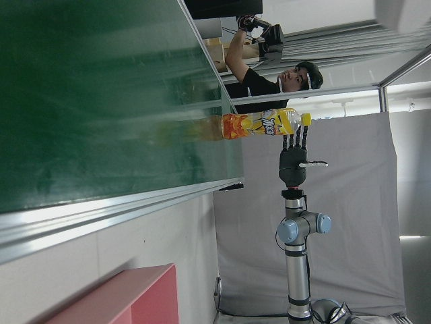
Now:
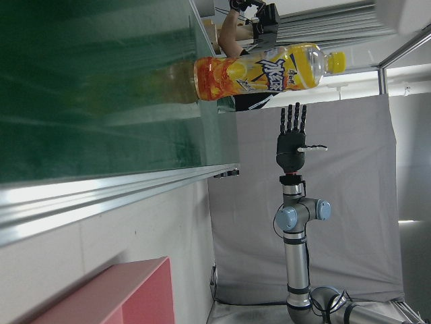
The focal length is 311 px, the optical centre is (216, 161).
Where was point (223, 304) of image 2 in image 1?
[226, 315]
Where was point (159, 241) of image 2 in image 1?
[165, 250]
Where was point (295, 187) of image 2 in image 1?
[297, 201]
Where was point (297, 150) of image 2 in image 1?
[299, 165]
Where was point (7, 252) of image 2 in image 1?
[38, 253]
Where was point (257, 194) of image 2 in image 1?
[261, 207]
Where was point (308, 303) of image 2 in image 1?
[308, 314]
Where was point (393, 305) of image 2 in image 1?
[395, 319]
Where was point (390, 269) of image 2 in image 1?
[392, 284]
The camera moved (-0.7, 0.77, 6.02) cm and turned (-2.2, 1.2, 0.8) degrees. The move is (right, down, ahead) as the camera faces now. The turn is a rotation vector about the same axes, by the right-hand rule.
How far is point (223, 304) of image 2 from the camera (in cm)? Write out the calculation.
In image 1: (226, 315)
Lens distortion: small
Corrected for the turn = (226, 315) rotated by (2.2, -1.2, -0.8) degrees = (221, 300)
Shift in y = 300 - 304 = -4 px, too small to triangulate
Estimated depth ~ 153.7 cm
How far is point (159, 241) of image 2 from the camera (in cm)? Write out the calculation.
In image 1: (165, 250)
Lens distortion: small
Corrected for the turn = (165, 250) rotated by (2.2, -1.2, -0.8) degrees = (160, 238)
Shift in y = 238 - 241 = -3 px, too small to triangulate
Estimated depth ~ 83.6 cm
